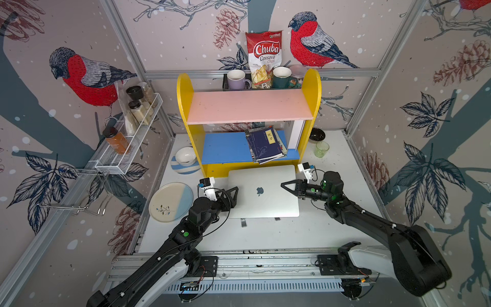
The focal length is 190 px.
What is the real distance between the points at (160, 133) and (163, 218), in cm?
52.7
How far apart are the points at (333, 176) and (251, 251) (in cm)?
47.2
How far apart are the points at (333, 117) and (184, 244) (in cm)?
112.1
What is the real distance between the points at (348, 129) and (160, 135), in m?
1.213
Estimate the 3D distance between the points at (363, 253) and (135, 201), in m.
0.966
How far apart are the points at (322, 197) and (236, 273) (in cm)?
44.8
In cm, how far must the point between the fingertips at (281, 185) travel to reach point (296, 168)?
9.6
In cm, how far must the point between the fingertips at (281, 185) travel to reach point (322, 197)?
16.2
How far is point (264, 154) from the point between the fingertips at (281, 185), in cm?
19.5
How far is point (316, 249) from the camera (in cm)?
81.1
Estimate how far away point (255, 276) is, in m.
0.729
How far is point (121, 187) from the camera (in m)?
0.820
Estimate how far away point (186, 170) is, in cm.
103.8
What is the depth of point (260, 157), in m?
0.897
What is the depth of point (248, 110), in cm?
75.4
